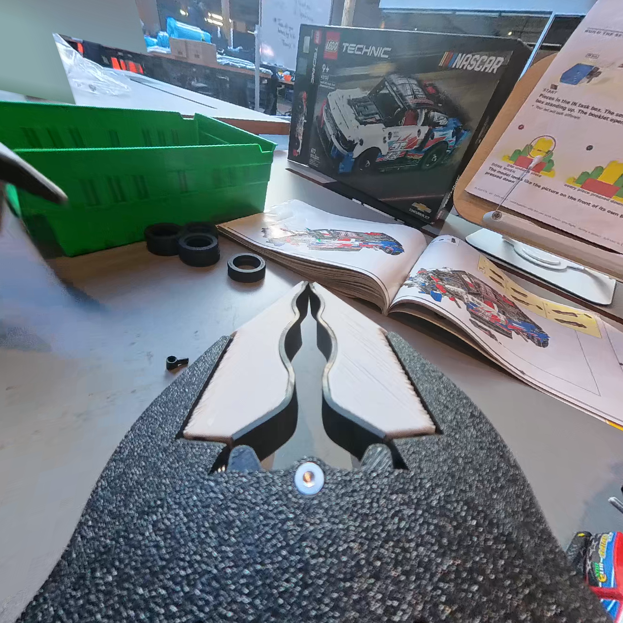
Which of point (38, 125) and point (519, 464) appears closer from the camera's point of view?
point (519, 464)

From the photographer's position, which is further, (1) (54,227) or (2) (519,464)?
(1) (54,227)

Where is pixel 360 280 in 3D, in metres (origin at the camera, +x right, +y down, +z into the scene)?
(0.052, -0.033, 0.281)

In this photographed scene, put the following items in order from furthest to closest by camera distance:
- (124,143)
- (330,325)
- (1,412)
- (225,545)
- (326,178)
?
(326,178) > (124,143) > (1,412) > (330,325) > (225,545)

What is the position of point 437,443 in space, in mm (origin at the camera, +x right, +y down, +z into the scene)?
(30, 31, 62)

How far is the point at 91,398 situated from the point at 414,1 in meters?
7.463

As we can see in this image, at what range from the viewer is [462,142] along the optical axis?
17.23 inches

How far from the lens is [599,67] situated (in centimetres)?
33.6

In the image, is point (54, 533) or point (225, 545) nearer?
point (225, 545)

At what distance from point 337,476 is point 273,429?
0.022 meters

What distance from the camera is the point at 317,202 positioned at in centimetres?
51.6

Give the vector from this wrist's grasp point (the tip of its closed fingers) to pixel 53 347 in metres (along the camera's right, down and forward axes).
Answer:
(-0.195, 0.041, 0.045)

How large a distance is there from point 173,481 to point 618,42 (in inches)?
24.62

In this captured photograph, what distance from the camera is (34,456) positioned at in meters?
0.147

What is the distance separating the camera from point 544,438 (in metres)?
0.206

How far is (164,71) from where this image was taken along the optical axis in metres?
2.993

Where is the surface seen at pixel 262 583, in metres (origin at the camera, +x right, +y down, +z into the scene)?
(-0.007, 0.041, 0.039)

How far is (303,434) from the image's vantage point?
17.9cm

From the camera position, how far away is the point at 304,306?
0.128m

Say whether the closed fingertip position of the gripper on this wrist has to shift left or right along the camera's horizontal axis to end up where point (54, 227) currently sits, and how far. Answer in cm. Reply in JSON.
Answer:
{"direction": "left", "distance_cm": 24.6}

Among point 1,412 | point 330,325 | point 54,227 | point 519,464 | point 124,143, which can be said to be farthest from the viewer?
point 124,143

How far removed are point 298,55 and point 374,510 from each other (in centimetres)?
82.5

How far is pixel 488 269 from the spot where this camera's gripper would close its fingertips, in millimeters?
319

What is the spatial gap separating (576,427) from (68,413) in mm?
379

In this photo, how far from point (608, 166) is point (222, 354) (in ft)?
1.699

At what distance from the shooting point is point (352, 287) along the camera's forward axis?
28.8 centimetres

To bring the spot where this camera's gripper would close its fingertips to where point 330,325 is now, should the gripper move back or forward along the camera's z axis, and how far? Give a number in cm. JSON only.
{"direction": "back", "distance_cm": 5.1}
